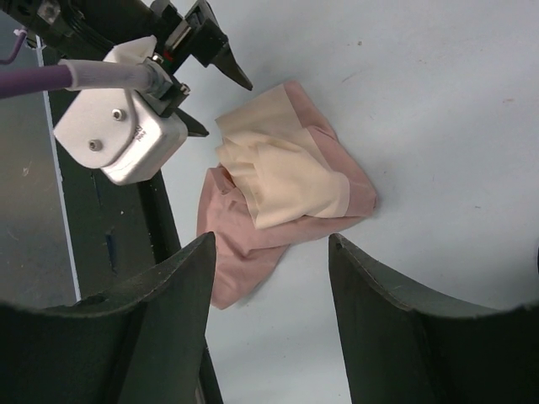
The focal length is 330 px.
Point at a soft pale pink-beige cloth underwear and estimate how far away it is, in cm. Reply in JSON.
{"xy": [285, 187], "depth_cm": 26.7}
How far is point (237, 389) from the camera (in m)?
0.307
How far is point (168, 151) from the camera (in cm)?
16.3
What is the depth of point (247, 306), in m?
0.314
